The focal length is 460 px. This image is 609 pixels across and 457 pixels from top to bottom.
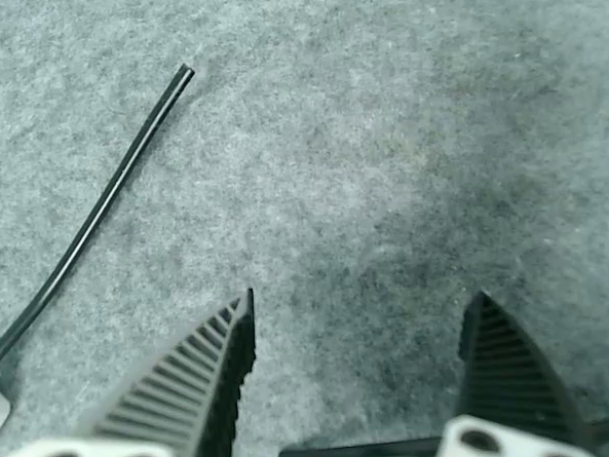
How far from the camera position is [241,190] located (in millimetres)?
176

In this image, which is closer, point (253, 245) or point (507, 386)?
point (507, 386)

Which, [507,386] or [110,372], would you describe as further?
[110,372]

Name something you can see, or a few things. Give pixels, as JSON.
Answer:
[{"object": "thin black cord", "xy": [98, 212]}]

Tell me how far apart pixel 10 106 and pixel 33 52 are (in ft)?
0.09

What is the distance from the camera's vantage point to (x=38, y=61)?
0.21 m

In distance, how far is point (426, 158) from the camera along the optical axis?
0.536 feet

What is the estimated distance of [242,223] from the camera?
17.4 cm

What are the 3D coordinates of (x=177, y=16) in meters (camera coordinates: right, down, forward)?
(-0.054, -0.089, 0.195)

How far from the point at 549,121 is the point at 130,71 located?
16.4 centimetres

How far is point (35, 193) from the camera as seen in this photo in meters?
0.20

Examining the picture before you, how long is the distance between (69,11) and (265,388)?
0.18 metres

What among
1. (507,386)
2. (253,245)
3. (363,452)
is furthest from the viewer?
(253,245)

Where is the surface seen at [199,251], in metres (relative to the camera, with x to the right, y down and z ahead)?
(-0.040, 0.009, 0.176)

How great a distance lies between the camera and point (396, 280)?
6.27 inches

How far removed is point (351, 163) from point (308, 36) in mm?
55

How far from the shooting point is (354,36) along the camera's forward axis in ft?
0.58

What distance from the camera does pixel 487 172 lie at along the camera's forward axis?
0.16 m
